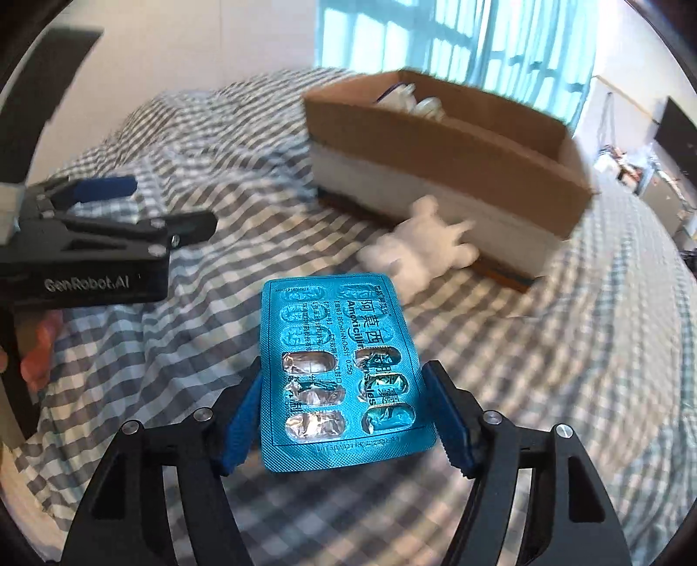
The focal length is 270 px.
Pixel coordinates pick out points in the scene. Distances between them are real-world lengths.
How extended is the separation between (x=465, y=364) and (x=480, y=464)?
0.311 ft

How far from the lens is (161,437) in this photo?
0.06 metres

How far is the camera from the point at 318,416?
9.6cm

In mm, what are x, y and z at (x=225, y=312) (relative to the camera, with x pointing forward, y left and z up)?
(150, 74, -12)

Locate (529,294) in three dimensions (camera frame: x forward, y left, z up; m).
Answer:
(0.188, -0.151, -0.002)

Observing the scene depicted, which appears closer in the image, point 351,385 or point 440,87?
point 351,385

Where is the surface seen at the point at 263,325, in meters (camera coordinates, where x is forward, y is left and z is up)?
(0.118, 0.039, -0.015)

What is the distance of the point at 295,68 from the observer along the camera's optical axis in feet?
1.99

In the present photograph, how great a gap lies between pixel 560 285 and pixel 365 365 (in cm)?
20.6

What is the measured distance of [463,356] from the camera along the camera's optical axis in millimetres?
151

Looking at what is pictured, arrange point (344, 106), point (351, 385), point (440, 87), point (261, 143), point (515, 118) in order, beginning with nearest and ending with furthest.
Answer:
1. point (351, 385)
2. point (344, 106)
3. point (515, 118)
4. point (440, 87)
5. point (261, 143)

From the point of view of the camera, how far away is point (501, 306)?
186 mm

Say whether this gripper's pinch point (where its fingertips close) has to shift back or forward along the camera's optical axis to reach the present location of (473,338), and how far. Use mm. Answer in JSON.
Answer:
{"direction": "forward", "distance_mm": 33}

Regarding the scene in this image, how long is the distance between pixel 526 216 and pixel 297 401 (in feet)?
0.54

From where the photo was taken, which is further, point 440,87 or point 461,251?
point 440,87

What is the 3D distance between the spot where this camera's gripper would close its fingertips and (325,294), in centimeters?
3.8

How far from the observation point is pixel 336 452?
88 millimetres

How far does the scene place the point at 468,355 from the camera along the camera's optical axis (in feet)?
0.50

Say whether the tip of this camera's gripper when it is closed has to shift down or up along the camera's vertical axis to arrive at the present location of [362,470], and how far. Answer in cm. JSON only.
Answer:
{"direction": "down", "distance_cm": 4.6}

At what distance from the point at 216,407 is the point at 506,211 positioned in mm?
184

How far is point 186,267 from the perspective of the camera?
0.18 m

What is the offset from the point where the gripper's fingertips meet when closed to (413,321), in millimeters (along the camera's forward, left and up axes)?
(37, -40, 19)

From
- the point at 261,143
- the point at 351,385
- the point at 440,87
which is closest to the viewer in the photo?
the point at 351,385

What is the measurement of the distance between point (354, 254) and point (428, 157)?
0.301 feet

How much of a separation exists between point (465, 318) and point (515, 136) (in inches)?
9.28

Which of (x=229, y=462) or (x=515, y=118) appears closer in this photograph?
(x=229, y=462)

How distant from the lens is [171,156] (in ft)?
0.84
